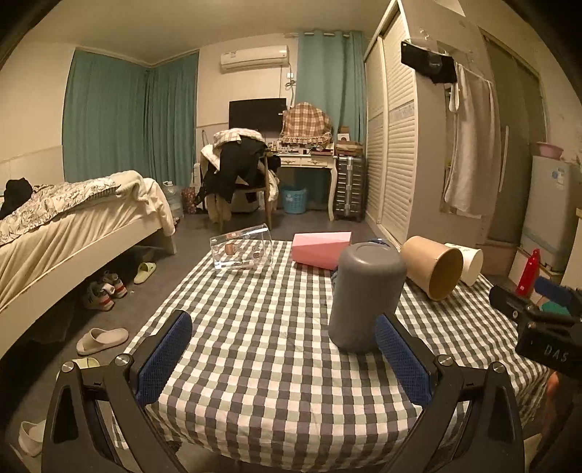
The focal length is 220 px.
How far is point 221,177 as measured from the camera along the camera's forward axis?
157.9cm

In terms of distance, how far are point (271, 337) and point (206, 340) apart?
7.1cm

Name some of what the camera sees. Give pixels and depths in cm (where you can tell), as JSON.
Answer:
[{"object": "clear container", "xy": [242, 250]}, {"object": "pink box", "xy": [320, 249], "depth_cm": 35.5}, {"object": "grey cup", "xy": [366, 297], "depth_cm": 18.5}, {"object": "checked tablecloth", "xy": [261, 327], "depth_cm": 24.6}]

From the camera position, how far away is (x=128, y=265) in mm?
1388

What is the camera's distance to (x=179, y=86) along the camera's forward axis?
8.026 ft

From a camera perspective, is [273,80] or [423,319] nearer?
[423,319]

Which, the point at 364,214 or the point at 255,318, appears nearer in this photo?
the point at 255,318

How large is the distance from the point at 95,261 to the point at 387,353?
125.9 centimetres

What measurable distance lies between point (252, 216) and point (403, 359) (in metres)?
2.40

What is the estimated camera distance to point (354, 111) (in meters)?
2.25

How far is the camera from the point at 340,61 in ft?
6.54

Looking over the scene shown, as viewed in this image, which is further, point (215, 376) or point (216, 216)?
point (216, 216)

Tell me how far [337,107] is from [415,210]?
6.084ft

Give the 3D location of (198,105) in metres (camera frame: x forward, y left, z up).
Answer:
(2.539, 1.201, 2.026)

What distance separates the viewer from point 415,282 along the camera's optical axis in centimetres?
30.3

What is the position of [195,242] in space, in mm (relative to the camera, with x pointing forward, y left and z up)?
(1805, 752, 50)

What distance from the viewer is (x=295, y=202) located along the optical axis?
2550mm

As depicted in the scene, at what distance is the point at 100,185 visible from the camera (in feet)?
2.73
